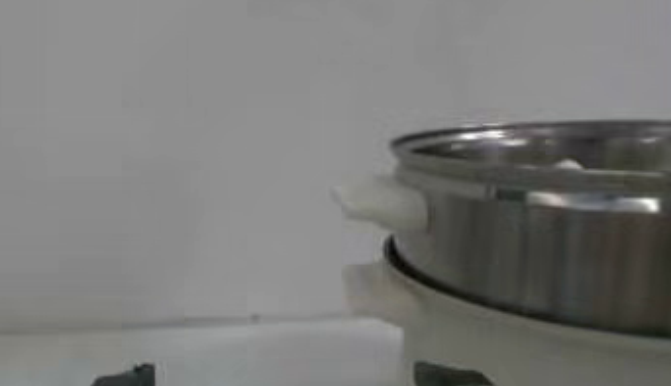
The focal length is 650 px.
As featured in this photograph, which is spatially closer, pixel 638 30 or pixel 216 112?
pixel 216 112

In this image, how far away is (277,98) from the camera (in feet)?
2.16

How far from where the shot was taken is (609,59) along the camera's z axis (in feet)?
2.33

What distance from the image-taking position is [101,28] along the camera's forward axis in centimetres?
61.5

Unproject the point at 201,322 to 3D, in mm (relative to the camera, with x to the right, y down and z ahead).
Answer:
(-146, 140, 680)

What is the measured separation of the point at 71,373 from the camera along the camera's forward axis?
562mm

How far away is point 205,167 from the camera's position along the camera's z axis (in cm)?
65.6

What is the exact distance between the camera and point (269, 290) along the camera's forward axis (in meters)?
0.69

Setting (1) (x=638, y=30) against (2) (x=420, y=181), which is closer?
(2) (x=420, y=181)

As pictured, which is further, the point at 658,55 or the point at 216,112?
the point at 658,55

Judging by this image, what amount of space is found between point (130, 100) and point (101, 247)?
15.6 cm

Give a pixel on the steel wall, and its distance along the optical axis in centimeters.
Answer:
(640, 240), 29.2 centimeters

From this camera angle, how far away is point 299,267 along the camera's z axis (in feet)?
2.27

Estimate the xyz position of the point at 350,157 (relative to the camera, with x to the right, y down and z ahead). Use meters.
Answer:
(0.013, -0.036, 0.681)

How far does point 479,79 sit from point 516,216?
0.40m

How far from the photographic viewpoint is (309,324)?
689 mm

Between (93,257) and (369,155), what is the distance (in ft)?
1.01

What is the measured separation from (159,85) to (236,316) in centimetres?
25.7
